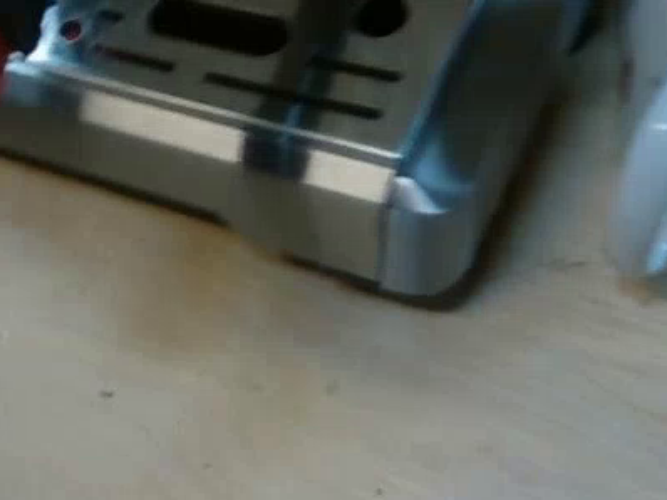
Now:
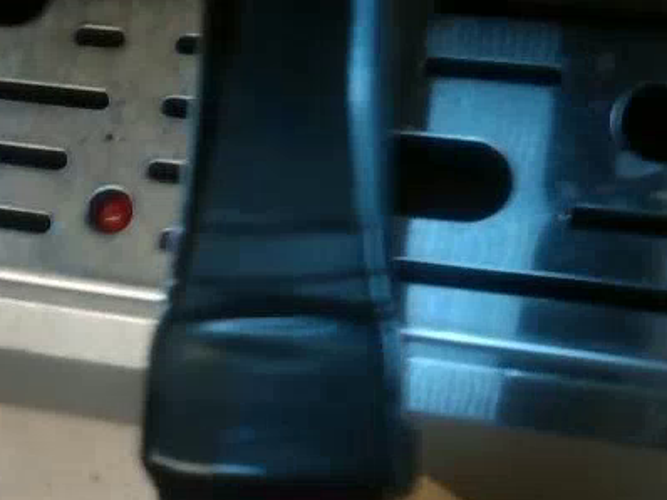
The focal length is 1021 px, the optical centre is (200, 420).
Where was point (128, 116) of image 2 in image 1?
out of view
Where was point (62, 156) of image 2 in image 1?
out of view
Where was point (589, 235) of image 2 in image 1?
[315, 69]
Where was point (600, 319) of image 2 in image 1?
[302, 113]
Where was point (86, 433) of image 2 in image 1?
[52, 194]
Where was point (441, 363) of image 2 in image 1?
[211, 127]
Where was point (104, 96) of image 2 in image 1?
out of view
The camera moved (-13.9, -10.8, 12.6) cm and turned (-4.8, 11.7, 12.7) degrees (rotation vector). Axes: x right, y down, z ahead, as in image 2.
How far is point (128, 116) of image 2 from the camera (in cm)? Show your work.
In image 1: out of view, so can't triangulate
Depth by eye ≈ 23.2 cm
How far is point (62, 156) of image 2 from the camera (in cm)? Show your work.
In image 1: out of view, so can't triangulate
Depth by eye ≈ 23.1 cm
